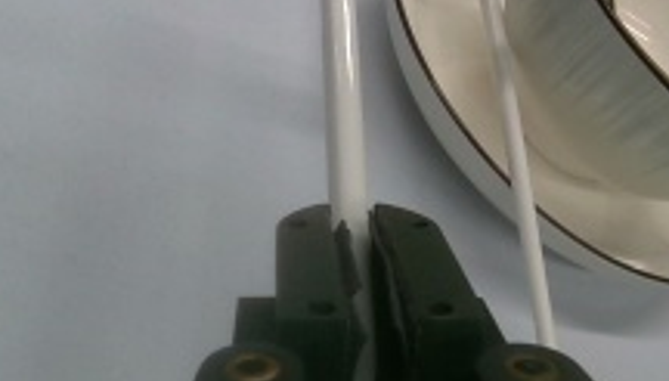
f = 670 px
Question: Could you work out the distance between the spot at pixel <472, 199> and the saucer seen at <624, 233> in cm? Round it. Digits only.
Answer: 6

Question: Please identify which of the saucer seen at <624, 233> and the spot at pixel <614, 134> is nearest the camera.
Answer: spot at pixel <614, 134>

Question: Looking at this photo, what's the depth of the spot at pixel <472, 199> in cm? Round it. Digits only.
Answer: 24

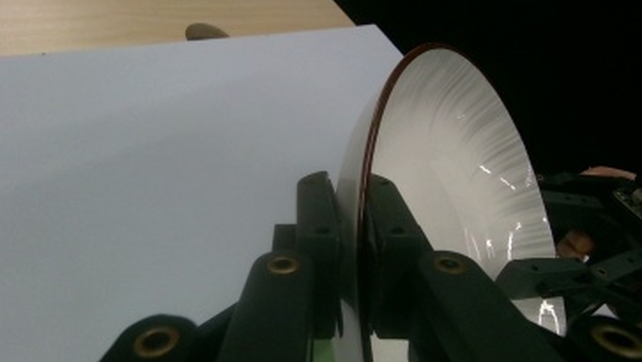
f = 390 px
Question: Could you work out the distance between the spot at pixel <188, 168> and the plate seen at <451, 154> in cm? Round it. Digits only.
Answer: 16

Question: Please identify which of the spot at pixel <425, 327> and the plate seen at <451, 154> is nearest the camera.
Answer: spot at pixel <425, 327>

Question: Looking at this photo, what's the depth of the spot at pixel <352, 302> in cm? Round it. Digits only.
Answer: 8

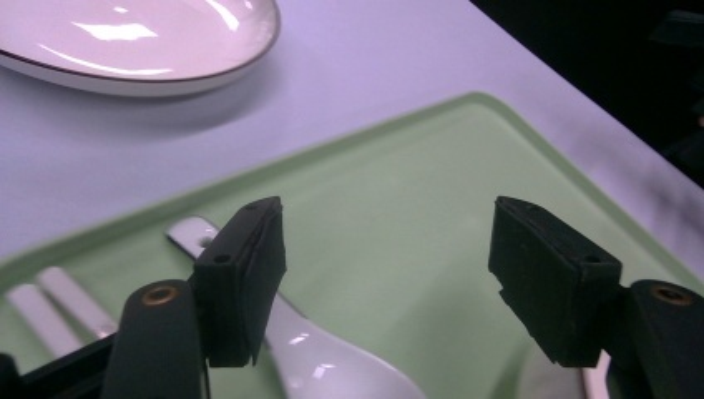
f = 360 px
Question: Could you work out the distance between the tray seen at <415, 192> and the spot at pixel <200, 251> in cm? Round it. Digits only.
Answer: 13

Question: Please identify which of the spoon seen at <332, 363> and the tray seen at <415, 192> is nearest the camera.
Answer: spoon

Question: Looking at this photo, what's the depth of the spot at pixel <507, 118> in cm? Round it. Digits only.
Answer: 33

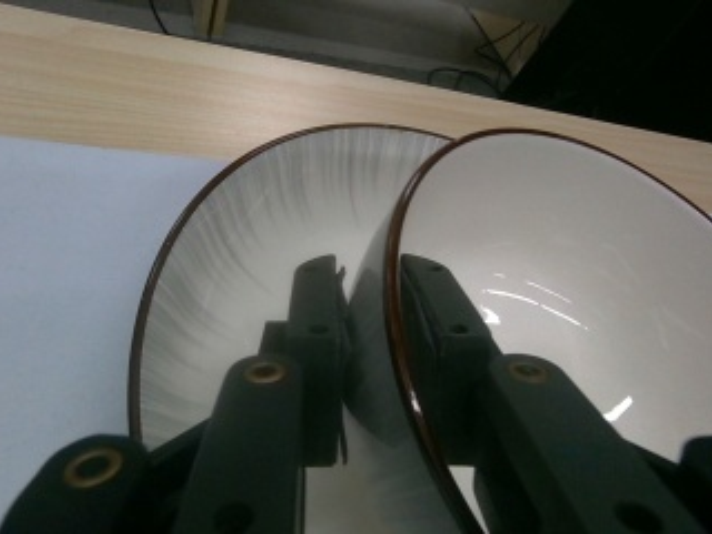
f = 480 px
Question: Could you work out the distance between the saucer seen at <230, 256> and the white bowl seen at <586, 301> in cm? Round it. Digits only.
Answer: 10

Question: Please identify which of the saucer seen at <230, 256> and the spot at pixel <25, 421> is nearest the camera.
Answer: spot at pixel <25, 421>

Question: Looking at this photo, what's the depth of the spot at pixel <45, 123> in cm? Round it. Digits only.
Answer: 18

